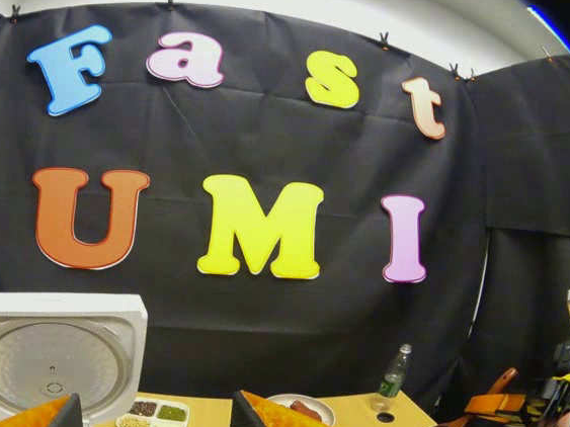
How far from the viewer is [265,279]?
0.818 m

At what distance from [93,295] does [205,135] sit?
608 mm

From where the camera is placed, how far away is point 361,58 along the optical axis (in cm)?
93.0

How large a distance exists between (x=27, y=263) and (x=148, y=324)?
36.4 cm

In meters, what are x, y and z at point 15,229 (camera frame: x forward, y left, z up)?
(0.591, 0.652, -0.022)

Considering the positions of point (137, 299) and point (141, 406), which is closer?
point (137, 299)

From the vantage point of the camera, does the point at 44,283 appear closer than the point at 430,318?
Yes

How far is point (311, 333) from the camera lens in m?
0.841

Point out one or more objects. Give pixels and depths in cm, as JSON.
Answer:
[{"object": "green-labelled bottle", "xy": [392, 378], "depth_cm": 66.6}, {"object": "divided seasoning dish", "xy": [153, 417], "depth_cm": 49.4}]

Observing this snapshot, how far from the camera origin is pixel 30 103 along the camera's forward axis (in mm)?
634

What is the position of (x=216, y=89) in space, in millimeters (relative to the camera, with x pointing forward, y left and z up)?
(809, 157, 385)

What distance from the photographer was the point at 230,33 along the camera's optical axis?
2.722 feet

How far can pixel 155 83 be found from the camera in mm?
758

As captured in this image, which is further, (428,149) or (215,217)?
(428,149)

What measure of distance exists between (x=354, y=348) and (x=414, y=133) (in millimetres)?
756

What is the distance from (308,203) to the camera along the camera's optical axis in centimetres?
86.4

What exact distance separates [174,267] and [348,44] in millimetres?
961

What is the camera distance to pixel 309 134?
871 mm
